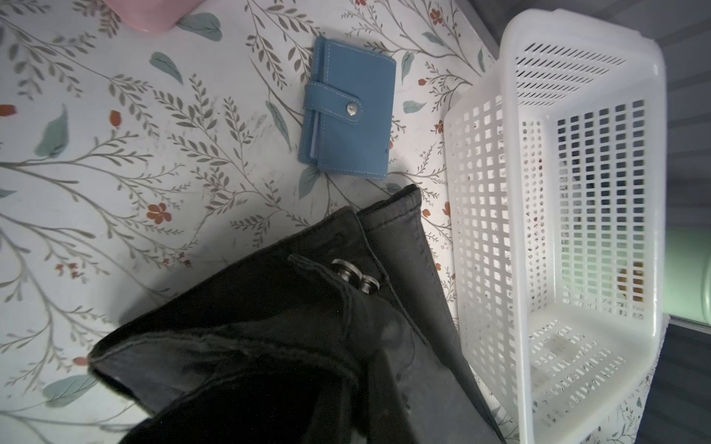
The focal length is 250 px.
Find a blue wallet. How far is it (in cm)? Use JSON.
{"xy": [344, 145], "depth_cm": 21.5}
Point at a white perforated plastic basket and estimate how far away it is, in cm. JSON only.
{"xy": [556, 130], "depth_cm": 33.7}
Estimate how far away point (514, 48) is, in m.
0.172
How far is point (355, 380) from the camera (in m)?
0.079
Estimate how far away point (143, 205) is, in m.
0.176
